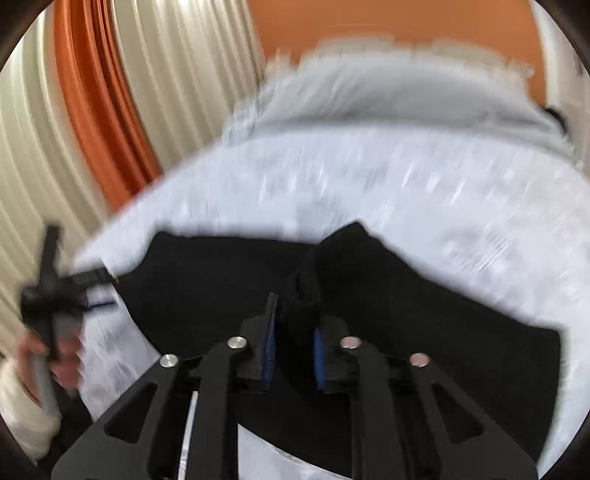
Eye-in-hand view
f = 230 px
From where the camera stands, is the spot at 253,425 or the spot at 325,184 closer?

The spot at 253,425.

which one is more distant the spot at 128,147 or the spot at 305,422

The spot at 128,147.

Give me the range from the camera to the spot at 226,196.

~52.1cm.

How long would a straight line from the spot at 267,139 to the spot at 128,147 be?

~92.1cm.

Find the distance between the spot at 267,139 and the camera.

~78.0cm.

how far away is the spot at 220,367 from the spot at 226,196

~49.7cm.

